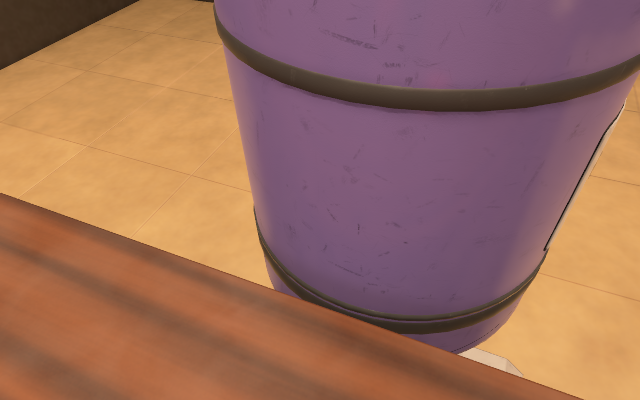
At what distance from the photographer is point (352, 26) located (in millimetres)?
187

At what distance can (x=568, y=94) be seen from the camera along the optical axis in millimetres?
203

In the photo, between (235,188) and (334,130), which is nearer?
(334,130)

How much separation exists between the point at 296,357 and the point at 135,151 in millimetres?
1787

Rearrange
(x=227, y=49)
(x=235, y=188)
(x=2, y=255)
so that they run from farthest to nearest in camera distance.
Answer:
(x=235, y=188) → (x=2, y=255) → (x=227, y=49)

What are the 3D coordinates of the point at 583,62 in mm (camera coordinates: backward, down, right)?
(-195, -63, 121)

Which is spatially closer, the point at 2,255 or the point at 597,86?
the point at 597,86

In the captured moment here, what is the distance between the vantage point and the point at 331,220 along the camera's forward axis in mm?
280

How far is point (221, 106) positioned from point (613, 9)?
2.015 m

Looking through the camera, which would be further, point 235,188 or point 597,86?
point 235,188

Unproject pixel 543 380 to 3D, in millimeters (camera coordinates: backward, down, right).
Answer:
(-1065, 453, 561)

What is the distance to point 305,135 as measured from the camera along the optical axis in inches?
9.59

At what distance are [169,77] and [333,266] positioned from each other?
7.434 ft

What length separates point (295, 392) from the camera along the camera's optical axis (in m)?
0.228

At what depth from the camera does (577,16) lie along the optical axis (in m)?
0.176

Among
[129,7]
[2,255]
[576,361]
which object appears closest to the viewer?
[2,255]

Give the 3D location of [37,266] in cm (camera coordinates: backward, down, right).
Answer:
(-29.6, 4.6, -19.7)

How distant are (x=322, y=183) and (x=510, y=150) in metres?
0.107

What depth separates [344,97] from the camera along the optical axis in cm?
21.1

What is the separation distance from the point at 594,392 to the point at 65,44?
10.316 ft

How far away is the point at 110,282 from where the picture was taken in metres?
0.284

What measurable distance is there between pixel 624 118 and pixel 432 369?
7.009 ft

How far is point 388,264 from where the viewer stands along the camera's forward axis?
0.290 meters
